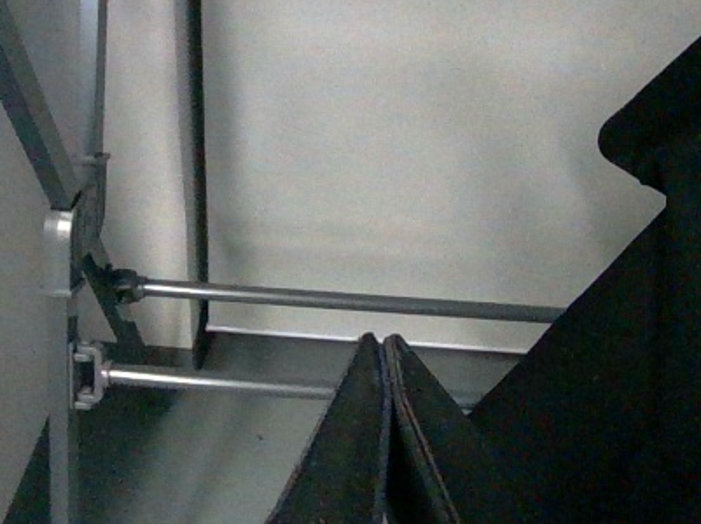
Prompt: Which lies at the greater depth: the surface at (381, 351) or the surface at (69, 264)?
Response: the surface at (69, 264)

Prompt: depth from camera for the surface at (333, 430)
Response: 0.079 metres

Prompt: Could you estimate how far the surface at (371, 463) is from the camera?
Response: 0.075 metres

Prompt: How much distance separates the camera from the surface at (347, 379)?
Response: 0.088 metres

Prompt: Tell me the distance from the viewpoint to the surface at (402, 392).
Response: 0.086 metres

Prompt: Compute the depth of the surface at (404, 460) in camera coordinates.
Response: 0.082 metres

